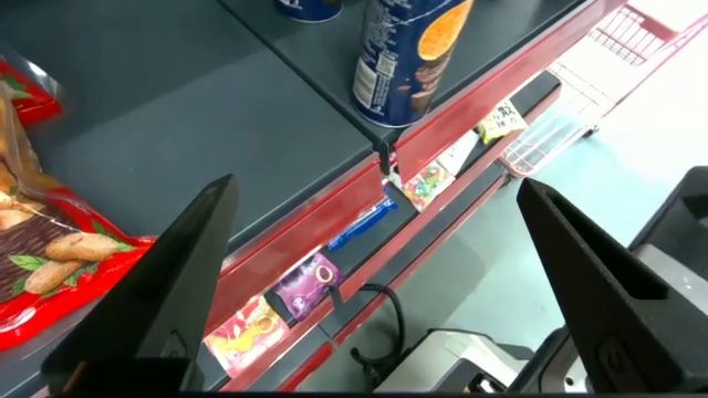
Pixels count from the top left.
How far does the camera sit from the spot at pixel column 538, row 231?
Answer: roughly 11.5 centimetres
What's the depth of the spot at pixel column 544, row 37 in this frame?
Answer: roughly 37.5 centimetres
What's the straight distance from the spot at pixel column 544, row 37 over to the spot at pixel column 375, row 114?
Answer: roughly 23.0 centimetres
For this image, determine the depth of the spot at pixel column 375, row 114.
Answer: roughly 28.0 centimetres
How far is the spot at pixel column 355, row 96 from where the picture was taken?
Answer: roughly 28.5 centimetres
Estimate depth: the spot at pixel column 621, row 279.
Answer: roughly 9.0 centimetres
